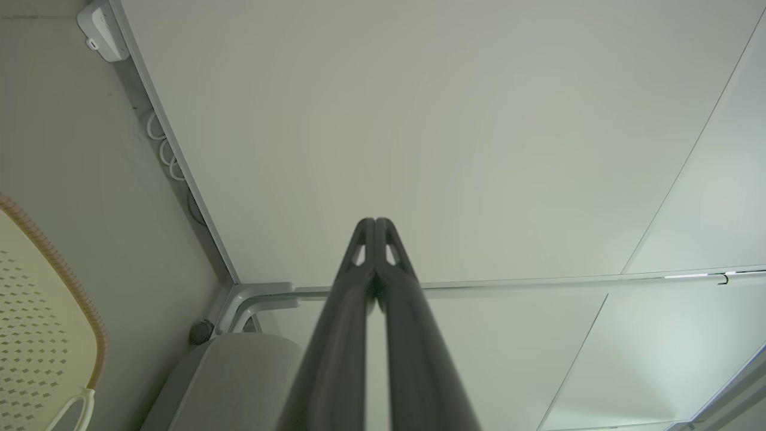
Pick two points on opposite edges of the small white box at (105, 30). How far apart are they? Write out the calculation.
Real size ≈ 5.8 cm
Edge pixels: (87, 38), (118, 26)
Size in the image = √((118 − 87)² + (38 − 26)²) = 33 px
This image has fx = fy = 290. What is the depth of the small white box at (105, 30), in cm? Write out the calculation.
Distance = focal length × real size / size in the image = 290 × 5.8 / 33 = 51.0 cm
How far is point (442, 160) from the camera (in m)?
0.67
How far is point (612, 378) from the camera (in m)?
1.19
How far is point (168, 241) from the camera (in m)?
0.70
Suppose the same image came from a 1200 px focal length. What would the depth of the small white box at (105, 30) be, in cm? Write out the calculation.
Distance = focal length × real size / size in the image = 1200 × 5.8 / 33 = 210.9 cm
